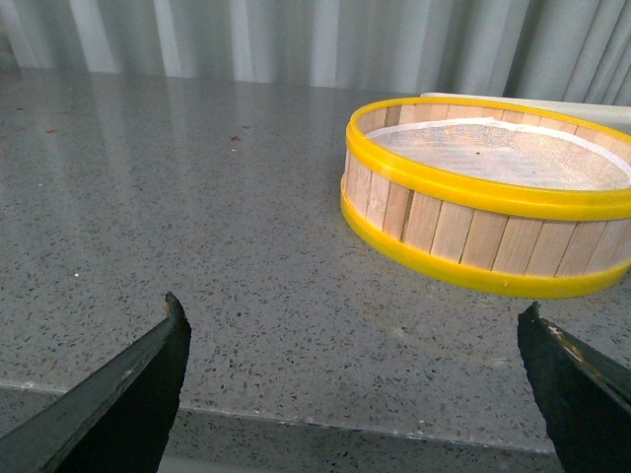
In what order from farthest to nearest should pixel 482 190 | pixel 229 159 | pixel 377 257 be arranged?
1. pixel 229 159
2. pixel 377 257
3. pixel 482 190

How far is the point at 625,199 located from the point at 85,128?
53.1 cm

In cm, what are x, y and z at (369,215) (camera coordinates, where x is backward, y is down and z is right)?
(-26.4, -1.8, 3.6)

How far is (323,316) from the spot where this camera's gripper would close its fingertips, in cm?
10.9

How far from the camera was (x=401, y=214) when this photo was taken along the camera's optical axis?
24.0 cm

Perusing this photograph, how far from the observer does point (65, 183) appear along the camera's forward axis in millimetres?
338

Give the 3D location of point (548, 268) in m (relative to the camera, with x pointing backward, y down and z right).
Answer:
(-0.221, 0.015, 0.133)

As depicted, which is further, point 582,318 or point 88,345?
point 582,318

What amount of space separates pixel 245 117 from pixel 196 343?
1.400 feet

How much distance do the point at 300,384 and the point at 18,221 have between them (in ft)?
0.809

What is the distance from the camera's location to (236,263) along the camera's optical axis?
248 mm

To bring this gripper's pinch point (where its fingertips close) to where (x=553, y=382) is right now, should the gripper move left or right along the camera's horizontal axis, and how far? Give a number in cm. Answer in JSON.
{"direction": "right", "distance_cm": 4.4}

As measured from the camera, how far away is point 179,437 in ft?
0.553

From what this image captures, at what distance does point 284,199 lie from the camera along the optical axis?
33.0cm

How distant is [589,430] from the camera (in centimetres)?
7.7

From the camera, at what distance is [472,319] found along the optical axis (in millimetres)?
213

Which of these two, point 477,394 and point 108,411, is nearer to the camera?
point 108,411

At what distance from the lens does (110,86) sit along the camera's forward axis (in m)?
0.706

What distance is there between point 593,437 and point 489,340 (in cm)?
12.9

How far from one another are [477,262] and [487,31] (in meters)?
0.613

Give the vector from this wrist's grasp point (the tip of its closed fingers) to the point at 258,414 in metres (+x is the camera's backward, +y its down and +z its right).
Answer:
(-0.058, 0.049, -0.032)

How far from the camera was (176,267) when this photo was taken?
24.1 cm

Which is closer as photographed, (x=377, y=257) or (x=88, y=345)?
(x=88, y=345)

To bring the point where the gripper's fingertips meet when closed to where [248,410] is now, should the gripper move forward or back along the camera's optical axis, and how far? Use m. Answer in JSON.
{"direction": "forward", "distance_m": 0.060}

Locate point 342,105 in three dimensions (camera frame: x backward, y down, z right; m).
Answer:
(-0.656, -0.228, 0.046)

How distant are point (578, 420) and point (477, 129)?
14.08 inches

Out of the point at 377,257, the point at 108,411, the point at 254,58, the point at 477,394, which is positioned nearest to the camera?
the point at 108,411
